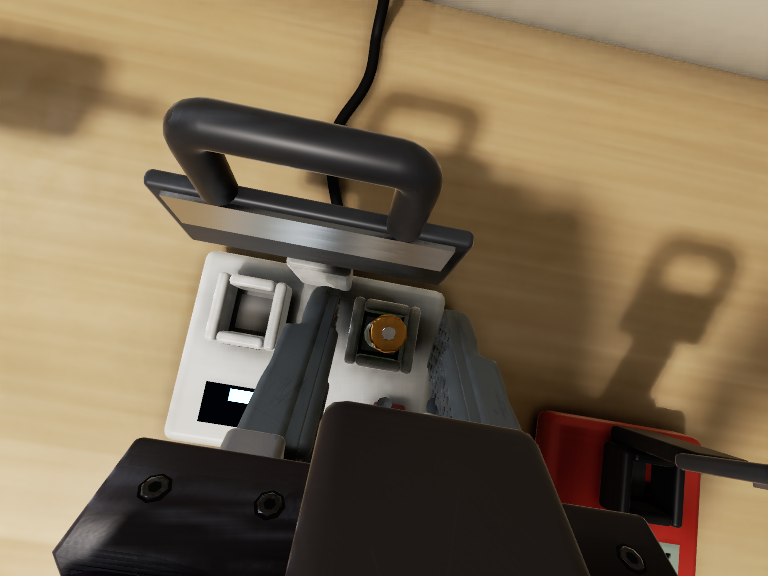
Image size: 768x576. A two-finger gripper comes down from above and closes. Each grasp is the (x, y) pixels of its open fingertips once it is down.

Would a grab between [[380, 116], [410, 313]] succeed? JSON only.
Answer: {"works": true}

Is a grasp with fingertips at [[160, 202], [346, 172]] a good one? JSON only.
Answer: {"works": false, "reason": "finger_hits_object"}

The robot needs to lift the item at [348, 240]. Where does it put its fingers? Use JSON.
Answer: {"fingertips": [[320, 93], [323, 304]]}

